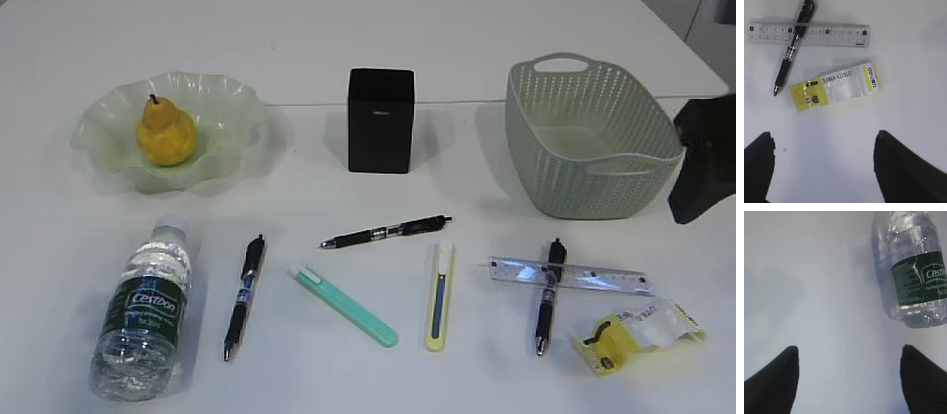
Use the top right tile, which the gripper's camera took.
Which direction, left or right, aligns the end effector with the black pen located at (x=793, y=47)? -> left
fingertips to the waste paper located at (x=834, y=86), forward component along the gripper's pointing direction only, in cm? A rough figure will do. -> 15
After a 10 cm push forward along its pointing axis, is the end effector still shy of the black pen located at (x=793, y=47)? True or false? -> True.
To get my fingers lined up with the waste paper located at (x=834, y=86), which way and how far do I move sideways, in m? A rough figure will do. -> right by 0.02
